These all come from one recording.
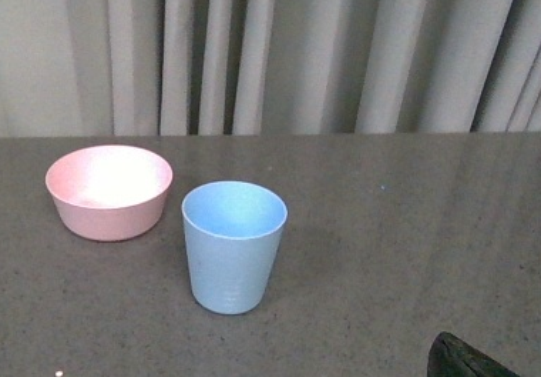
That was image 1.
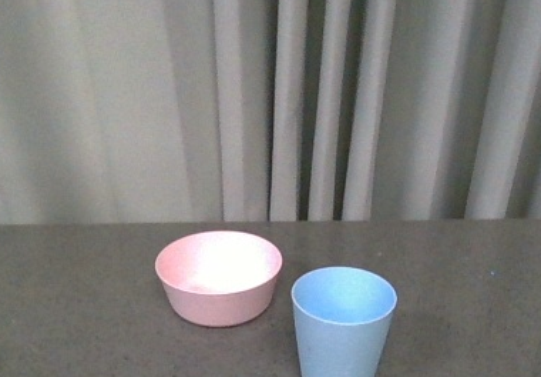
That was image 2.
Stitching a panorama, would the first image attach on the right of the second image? Yes.
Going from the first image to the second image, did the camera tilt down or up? Up.
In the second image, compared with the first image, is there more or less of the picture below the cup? Less.
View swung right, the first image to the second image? No.
